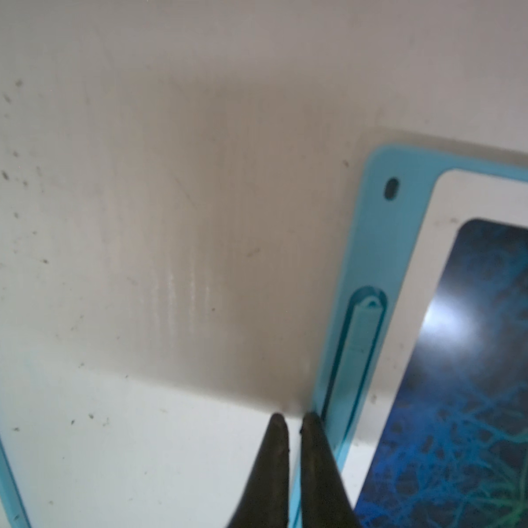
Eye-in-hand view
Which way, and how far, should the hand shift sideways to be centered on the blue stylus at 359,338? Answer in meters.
0.018 meters to the right
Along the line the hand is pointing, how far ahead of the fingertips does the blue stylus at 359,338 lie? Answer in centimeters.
0.5 centimeters
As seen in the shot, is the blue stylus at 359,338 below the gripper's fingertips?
no
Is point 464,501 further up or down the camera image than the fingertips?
down
